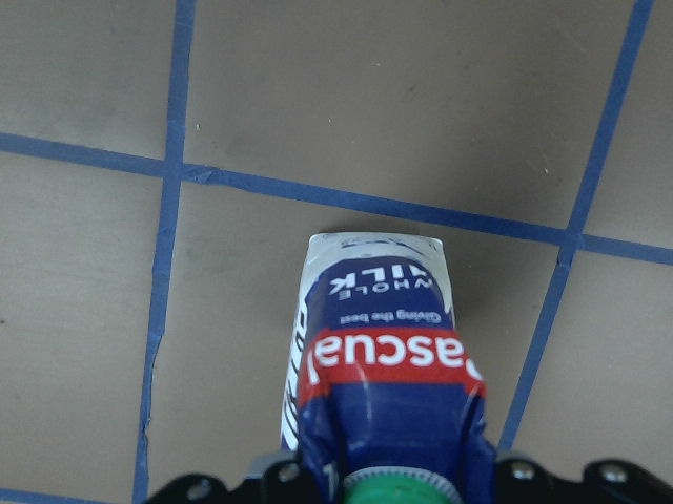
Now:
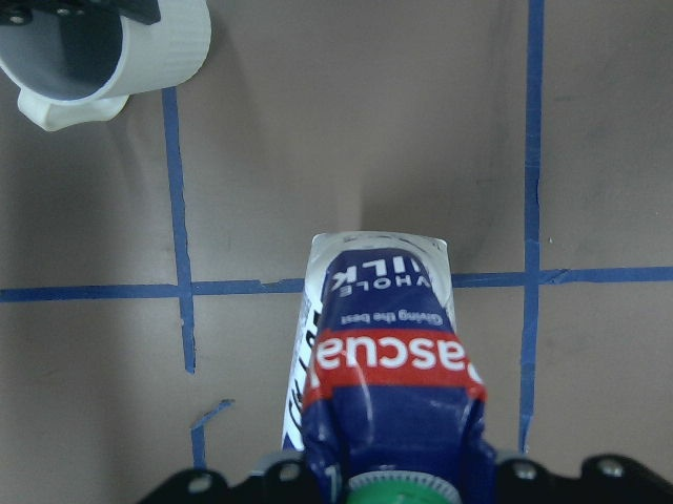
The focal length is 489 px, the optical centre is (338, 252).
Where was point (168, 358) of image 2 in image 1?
out of view
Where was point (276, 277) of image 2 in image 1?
out of view
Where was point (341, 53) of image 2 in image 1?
out of view
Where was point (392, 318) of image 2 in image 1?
moved
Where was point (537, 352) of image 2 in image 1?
[174, 262]
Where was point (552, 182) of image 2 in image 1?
[206, 52]
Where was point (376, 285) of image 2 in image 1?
moved
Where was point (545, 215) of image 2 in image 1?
[194, 94]
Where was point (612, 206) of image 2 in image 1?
[277, 100]
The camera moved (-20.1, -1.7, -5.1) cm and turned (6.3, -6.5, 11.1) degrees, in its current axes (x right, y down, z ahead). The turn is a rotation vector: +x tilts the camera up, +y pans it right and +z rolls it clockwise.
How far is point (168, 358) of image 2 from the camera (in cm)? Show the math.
Match in image 1: out of view, so can't triangulate
Depth by eye ~ 36.1 cm
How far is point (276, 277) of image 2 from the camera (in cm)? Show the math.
Match in image 1: out of view, so can't triangulate
Depth by eye ~ 34.8 cm
